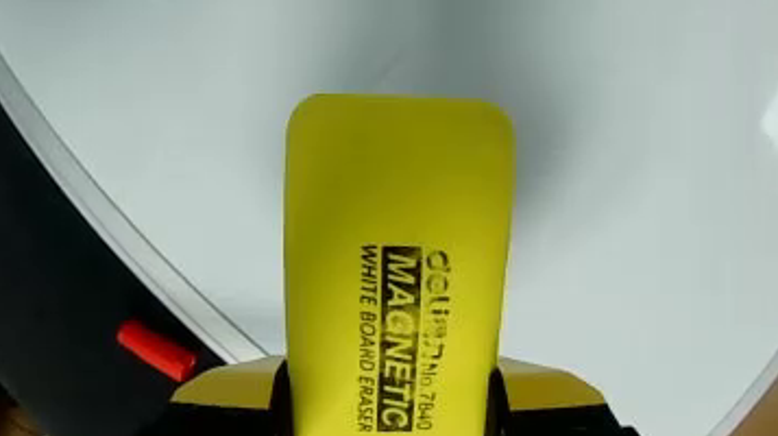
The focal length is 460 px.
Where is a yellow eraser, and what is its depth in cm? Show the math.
Location: (399, 182)
Endpoints: (286, 309), (500, 309)
Apparent size = 500 − 286 = 214 px
Real size ≈ 4.3 cm
Distance = focal length × real size ÷ apparent size = 460 × 4.3 ÷ 214 = 9.2 cm
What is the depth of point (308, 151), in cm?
8.7
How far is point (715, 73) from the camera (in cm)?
16.8
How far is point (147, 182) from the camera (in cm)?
17.9
